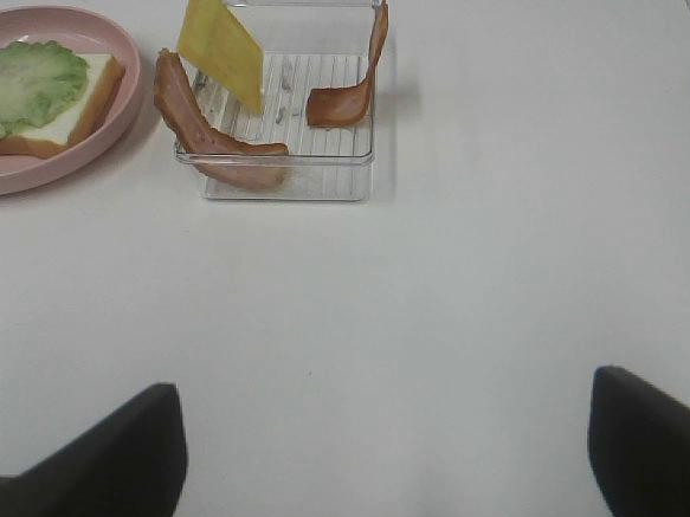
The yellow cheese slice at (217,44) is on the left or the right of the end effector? Left.
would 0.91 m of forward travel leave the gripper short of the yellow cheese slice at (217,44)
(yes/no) No.
